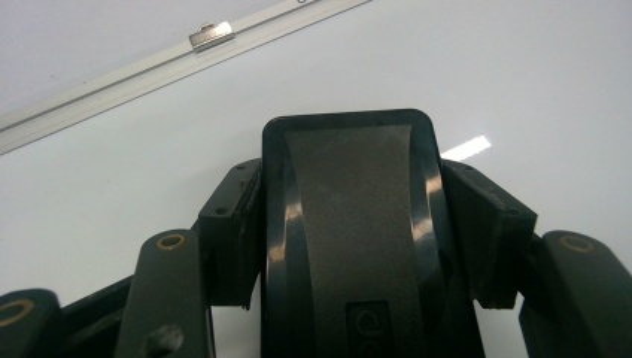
(1) Estimate the real-world distance between the spot at (385, 133) and the black whiteboard eraser located at (351, 224). Use meters. No need to be exact. Return JSON.
Solution: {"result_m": 0.03}
(2) For this image, determine the depth of the spot at (483, 287). Use meters. No need to be exact. Return JSON.
Solution: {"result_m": 0.07}
(3) How far off is the black whiteboard eraser located at (351, 224) from whoever took this picture, in meters? No need to be exact. Return JSON.
Solution: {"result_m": 0.08}
(4) Work out how far the spot at (482, 152) is from the camera's viewpoint. Use meters. No need to be exact. Return JSON.
Solution: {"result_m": 0.13}
